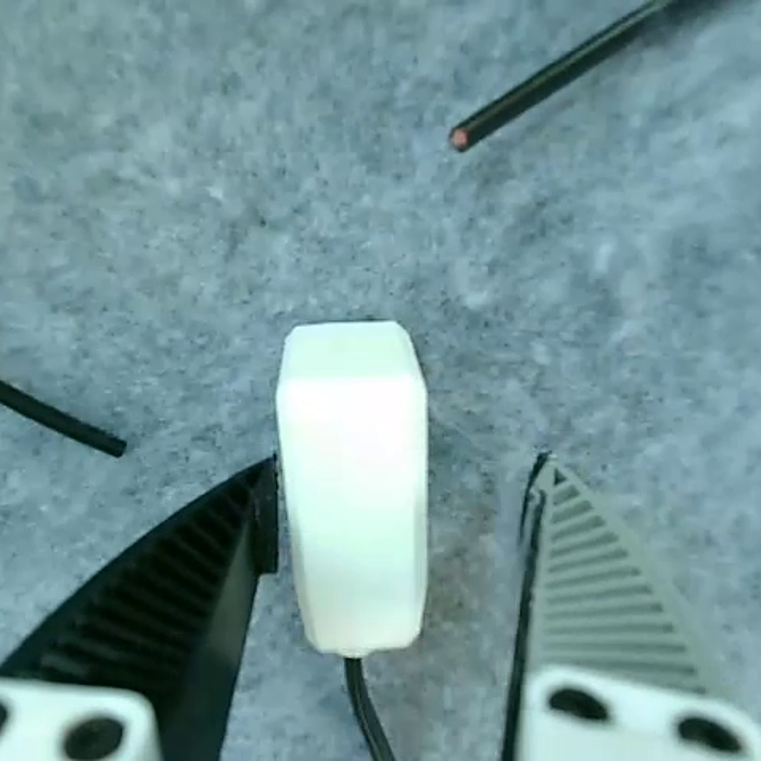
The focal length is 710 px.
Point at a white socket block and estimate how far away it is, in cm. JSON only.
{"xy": [351, 405], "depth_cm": 10.1}
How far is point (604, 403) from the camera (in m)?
0.127
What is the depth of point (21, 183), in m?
0.115
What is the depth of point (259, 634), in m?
0.150
